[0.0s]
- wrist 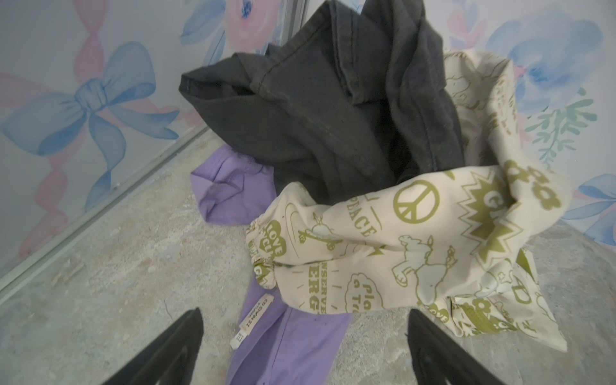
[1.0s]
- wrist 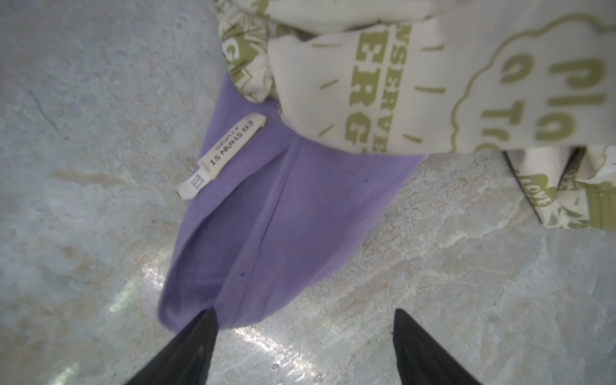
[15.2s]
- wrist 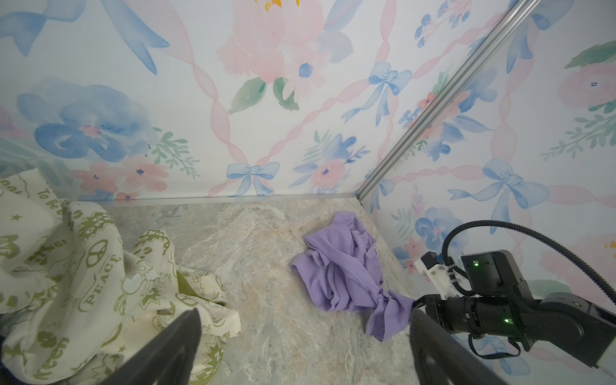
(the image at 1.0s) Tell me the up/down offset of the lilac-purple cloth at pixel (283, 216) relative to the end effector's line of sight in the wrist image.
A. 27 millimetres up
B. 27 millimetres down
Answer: A. 27 millimetres up
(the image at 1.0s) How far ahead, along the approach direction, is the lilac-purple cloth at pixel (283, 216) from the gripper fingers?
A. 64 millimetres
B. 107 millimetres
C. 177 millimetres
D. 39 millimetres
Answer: D. 39 millimetres
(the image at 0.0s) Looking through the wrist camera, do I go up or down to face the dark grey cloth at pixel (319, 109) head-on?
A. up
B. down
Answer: A. up
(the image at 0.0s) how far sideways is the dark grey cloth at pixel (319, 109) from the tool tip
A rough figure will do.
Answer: 18 millimetres right.
